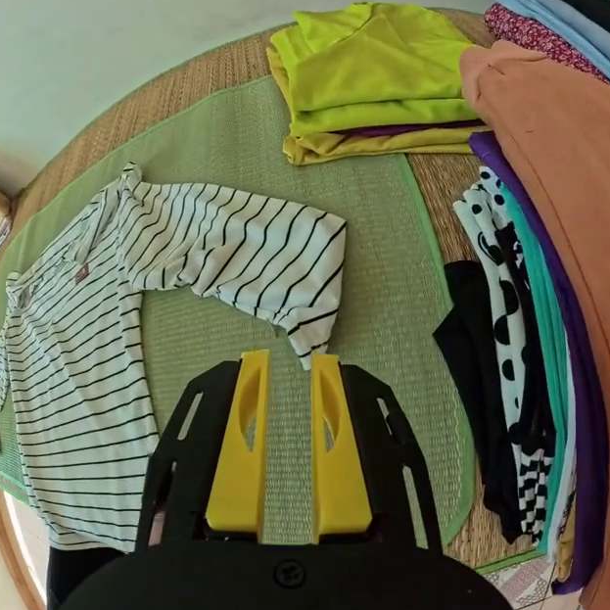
Prompt: Which one is closer up, the point at (x=452, y=493) or the striped shirt at (x=72, y=354)?
Response: The point at (x=452, y=493) is nearer the lens.

Prompt: how far away is the point at (x=308, y=171) from the camera in this shot
Measure in inches.
Response: Around 13.5 inches.

Prompt: How far into the scene is the point at (x=443, y=426), counting from the camera, in inches?
Response: 8.8 inches from the camera.

Prompt: For this image, determine the depth of the point at (x=54, y=376). Measure in inches.
Response: It's 14.8 inches away.

